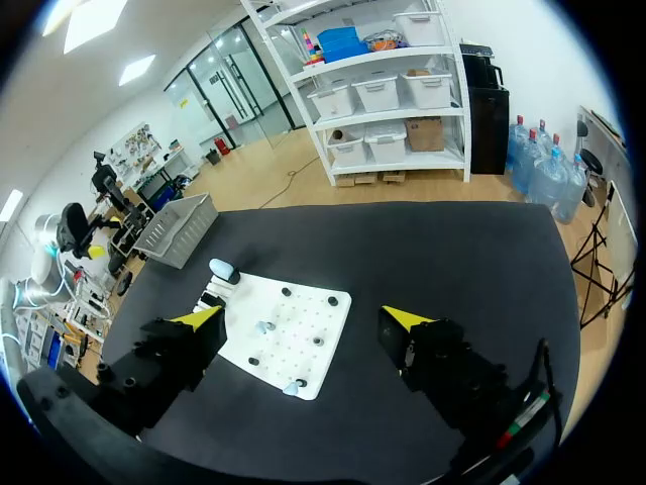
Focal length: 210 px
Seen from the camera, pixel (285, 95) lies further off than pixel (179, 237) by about 256 centimeters.
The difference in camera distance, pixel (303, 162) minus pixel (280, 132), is -118 centimeters.
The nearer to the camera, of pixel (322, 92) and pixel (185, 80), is pixel (322, 92).
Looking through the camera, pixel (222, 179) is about 315 centimeters away.
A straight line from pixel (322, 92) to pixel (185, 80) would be 416 centimeters long.
